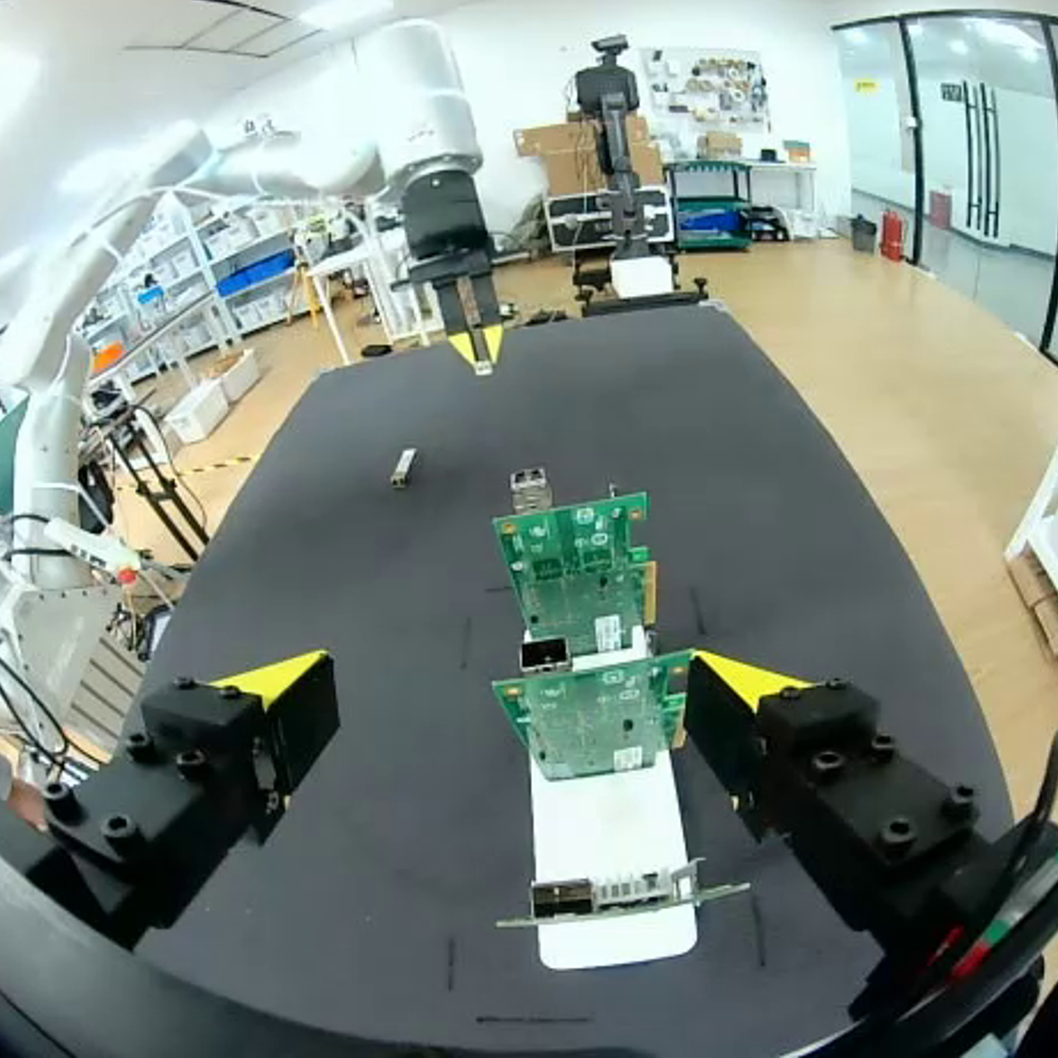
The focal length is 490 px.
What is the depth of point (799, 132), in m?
2.910
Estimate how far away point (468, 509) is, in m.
0.437
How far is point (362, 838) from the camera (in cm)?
22.5
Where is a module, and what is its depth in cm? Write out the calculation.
Location: (576, 573)
Opposite edges: (515, 591), (646, 567)
Apparent span = √((646 - 515)² + (591 - 567)²) = 133 px
Physical span ≈ 6.4 cm
Depth = focal length × physical span / apparent span = 490 × 6.4 / 133 = 23.6 cm
